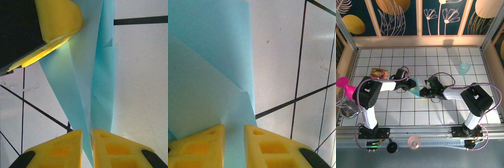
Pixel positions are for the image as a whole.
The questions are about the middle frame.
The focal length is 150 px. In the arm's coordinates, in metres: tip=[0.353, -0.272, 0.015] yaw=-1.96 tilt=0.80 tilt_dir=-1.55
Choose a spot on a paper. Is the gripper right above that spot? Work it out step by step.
Paper: at (185, 67)
Spot straight below the gripper: (230, 129)
Gap right in the image ≈ -0.027 m
Gap up in the image ≈ 0.041 m
Image right, in the arm's axes = (cos(yaw), sin(yaw)) = (cos(-1.96), sin(-1.96)) = (-0.379, -0.925)
Image up, in the arm's axes = (-sin(yaw), cos(yaw)) = (0.925, -0.379)
Move = gap right × image right + gap up × image up = -0.027 × (-0.379, -0.925) + 0.041 × (0.925, -0.379) = (0.048, 0.009) m
New position = tip + move = (0.353, -0.272) + (0.048, 0.009) = (0.401, -0.263) m
Length of the move = √(0.048² + 0.009²) = 0.049 m
Lined up (within 0.02 m)? 0.049 ≥ 0.02, so no
